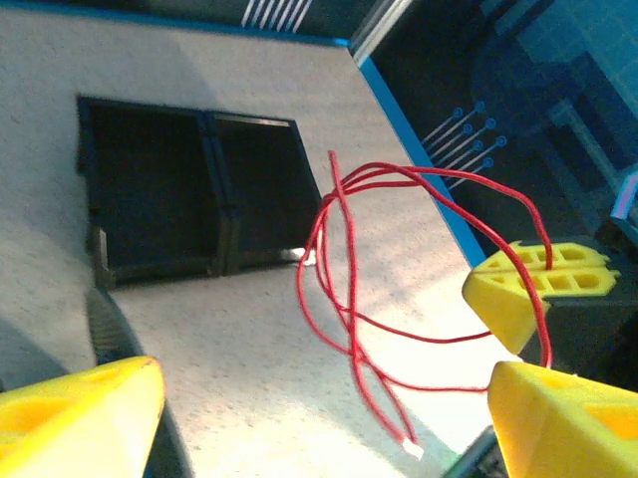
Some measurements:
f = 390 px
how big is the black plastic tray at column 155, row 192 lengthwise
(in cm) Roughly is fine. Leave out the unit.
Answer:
17
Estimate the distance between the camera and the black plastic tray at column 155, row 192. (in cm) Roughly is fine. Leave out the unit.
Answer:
44
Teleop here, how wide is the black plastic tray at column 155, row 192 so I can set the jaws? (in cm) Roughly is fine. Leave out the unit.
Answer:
12
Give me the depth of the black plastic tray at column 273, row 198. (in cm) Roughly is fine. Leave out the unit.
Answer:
52
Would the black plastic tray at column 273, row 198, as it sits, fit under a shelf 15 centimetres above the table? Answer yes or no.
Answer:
Yes
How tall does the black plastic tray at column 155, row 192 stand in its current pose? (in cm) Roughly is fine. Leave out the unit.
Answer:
8
